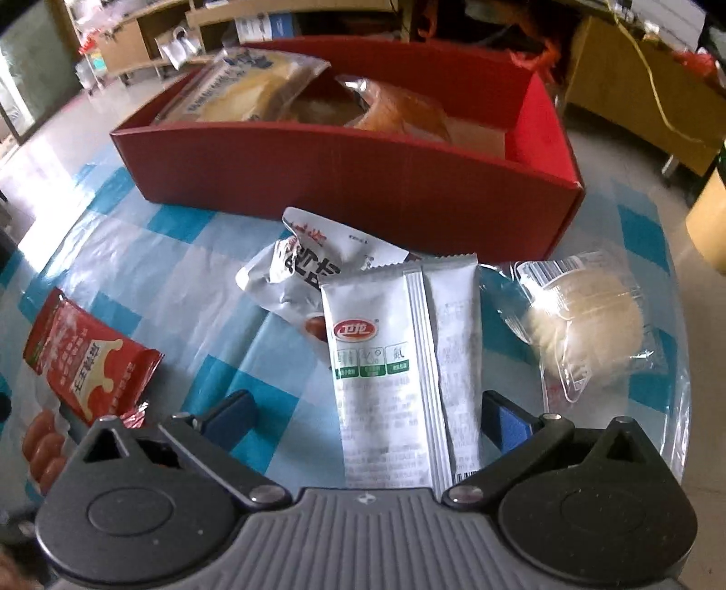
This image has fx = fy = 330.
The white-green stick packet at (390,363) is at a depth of 0.13 m.
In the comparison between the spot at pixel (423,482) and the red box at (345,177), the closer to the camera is the spot at pixel (423,482).
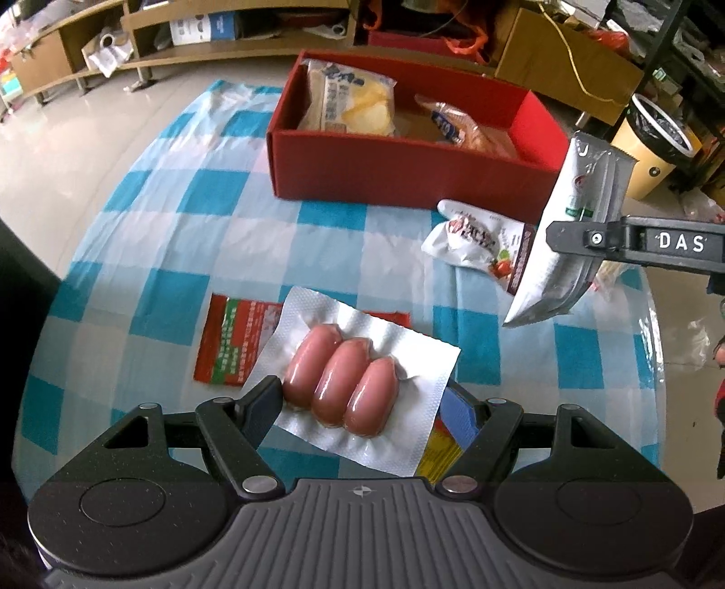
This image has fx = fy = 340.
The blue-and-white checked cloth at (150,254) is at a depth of 0.24 m.
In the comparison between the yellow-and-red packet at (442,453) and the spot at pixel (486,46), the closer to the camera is the yellow-and-red packet at (442,453).
